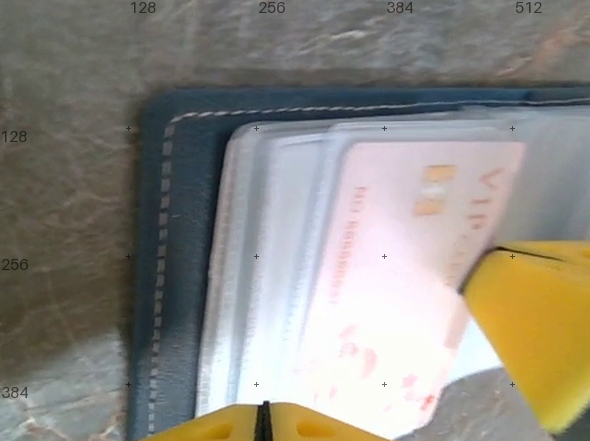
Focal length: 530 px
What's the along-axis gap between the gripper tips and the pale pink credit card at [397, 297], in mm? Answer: 37
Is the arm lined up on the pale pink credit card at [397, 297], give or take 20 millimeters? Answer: No
